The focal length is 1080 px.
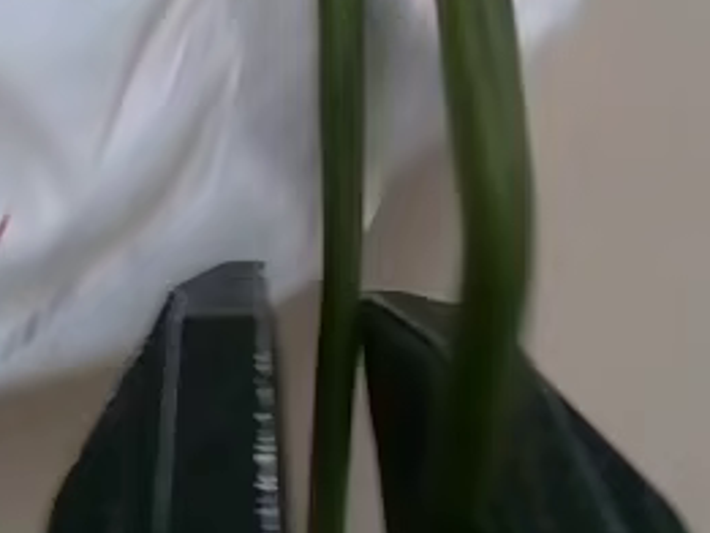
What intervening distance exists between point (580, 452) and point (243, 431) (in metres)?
0.023

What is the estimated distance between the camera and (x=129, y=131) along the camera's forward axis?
10.9 centimetres

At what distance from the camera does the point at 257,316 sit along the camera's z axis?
8.1 cm

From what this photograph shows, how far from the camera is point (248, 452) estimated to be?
67 millimetres

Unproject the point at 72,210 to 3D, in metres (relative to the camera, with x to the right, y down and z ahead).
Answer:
(-0.029, -0.006, 0.109)

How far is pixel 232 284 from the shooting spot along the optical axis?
0.284 ft

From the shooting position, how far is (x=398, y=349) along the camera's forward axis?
8.4 cm

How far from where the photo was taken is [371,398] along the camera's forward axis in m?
0.087

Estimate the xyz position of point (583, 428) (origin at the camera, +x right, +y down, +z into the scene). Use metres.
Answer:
(0.016, 0.011, 0.078)

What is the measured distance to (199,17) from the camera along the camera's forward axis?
0.109 m

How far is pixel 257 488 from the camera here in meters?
0.065

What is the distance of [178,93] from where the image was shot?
108 mm

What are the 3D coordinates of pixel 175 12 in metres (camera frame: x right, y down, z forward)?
(-0.019, -0.026, 0.110)
